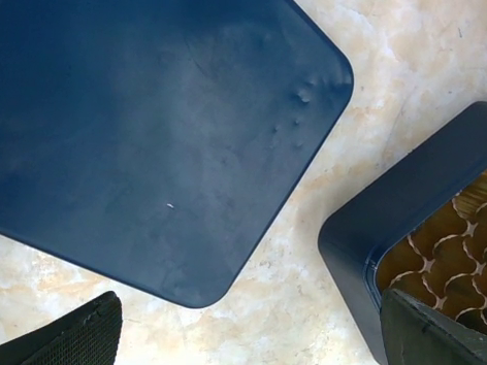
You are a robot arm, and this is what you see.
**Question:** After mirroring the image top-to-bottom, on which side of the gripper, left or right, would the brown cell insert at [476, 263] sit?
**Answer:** right

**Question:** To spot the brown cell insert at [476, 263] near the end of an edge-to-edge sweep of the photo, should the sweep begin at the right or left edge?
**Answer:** left

